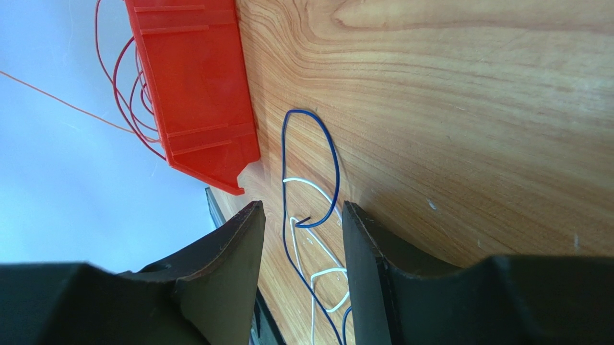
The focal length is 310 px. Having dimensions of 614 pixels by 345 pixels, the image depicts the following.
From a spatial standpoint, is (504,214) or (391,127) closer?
(504,214)

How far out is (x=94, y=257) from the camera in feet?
2.445

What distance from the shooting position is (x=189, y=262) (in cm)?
7.4

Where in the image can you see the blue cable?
(334, 158)

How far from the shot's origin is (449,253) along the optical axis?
106 millimetres

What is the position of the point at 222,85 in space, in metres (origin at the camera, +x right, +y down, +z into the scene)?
(-0.067, -0.072, 0.258)

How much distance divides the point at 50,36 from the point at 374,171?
687 millimetres

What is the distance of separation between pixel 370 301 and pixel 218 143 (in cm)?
20.7

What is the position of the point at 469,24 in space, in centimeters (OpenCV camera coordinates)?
(4.4, -3.9, 8.1)

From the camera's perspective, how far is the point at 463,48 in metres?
0.084

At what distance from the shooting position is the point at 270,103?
23.2cm

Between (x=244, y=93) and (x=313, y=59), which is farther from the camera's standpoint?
(x=244, y=93)

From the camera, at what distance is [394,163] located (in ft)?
0.397

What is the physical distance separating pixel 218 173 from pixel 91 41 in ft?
1.690

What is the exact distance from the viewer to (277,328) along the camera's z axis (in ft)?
1.340

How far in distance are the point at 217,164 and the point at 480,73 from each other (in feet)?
0.726

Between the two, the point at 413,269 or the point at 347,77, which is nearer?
the point at 413,269

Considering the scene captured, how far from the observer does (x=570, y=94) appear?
0.213ft

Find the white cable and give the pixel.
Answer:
[306,179]

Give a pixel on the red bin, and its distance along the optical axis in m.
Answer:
(194, 86), 0.248 m
